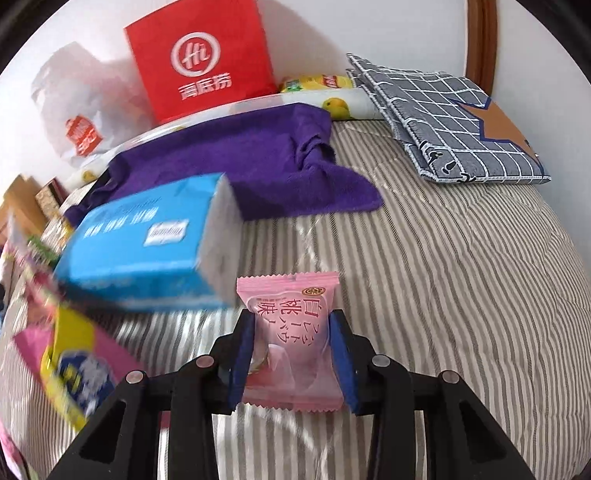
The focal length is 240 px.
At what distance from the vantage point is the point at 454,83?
0.987 feet

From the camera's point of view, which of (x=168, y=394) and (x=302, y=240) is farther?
(x=302, y=240)

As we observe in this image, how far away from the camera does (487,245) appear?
0.520 feet

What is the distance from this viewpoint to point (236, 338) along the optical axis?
89 millimetres

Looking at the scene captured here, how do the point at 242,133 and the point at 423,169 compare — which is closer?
the point at 423,169

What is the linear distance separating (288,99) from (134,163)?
0.277 meters

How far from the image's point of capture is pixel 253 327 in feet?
0.342

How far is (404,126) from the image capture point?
23.1 cm

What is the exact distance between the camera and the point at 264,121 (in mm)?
320

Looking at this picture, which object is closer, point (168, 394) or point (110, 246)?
point (168, 394)

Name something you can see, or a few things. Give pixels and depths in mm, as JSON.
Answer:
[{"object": "striped bedcover", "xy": [432, 296], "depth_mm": 137}]

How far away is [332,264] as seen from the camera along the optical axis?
165mm

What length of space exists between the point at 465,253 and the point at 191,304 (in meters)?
0.205

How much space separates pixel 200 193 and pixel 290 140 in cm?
17.1

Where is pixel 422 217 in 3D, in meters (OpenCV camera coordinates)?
(0.110, -0.021, 0.186)

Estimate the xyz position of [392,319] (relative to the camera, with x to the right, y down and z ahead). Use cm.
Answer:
(5.9, 4.8, 13.2)

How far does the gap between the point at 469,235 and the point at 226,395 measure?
208mm

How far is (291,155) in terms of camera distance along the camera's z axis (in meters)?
0.246
